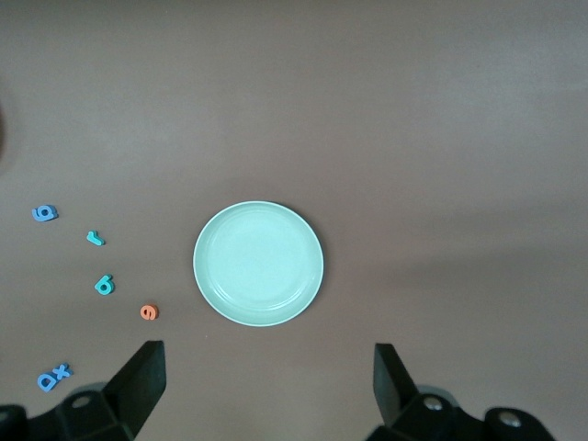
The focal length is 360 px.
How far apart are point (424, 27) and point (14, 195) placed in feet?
2.214

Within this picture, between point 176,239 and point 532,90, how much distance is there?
1.874ft

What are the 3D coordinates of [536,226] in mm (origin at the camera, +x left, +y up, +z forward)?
(-362, -7, 532)

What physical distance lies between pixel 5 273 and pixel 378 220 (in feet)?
2.034

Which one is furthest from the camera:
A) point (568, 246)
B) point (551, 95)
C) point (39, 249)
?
point (39, 249)

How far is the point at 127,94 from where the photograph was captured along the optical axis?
1.733 ft

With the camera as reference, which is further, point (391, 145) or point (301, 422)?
point (301, 422)

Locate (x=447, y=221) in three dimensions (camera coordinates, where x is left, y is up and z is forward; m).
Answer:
(-0.230, 0.000, 0.537)

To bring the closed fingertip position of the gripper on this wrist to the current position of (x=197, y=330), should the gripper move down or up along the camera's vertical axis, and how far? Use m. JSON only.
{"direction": "down", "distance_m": 0.121}

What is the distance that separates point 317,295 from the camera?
0.568 metres

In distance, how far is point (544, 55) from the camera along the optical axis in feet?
1.611

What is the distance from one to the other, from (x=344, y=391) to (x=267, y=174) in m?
0.384

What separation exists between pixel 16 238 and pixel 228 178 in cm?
36.8

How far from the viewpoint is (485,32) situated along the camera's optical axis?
1.607 ft

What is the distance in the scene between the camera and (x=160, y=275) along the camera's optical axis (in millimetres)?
578

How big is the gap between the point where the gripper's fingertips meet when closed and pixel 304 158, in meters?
0.400

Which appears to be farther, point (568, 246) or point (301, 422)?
point (301, 422)

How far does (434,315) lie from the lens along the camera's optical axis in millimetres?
564

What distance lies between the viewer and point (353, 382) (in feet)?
1.944

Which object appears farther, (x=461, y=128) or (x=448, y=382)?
(x=448, y=382)

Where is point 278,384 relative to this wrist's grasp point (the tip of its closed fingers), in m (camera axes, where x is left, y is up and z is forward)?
(0.019, -0.217, 0.438)

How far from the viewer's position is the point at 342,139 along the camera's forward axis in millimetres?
524

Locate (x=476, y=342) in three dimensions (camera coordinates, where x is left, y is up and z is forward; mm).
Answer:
(-289, -193, 567)

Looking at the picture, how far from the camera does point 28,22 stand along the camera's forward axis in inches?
20.36

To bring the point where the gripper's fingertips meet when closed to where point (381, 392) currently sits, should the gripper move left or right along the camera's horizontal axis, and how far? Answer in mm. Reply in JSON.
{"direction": "right", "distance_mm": 44}

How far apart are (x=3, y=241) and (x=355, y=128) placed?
1.954 ft

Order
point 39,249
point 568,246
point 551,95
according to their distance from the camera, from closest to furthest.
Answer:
1. point 551,95
2. point 568,246
3. point 39,249
